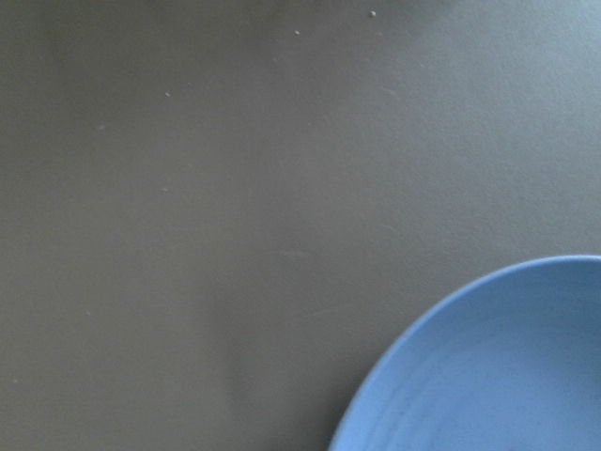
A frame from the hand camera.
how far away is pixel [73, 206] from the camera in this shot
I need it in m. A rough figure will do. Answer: 0.18 m
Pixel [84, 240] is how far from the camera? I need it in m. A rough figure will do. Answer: 0.18 m
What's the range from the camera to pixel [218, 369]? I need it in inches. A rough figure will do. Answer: 7 in
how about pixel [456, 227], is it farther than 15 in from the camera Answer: no
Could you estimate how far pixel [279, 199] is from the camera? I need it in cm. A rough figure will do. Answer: 19 cm
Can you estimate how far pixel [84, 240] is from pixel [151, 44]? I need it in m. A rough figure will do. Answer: 0.09 m
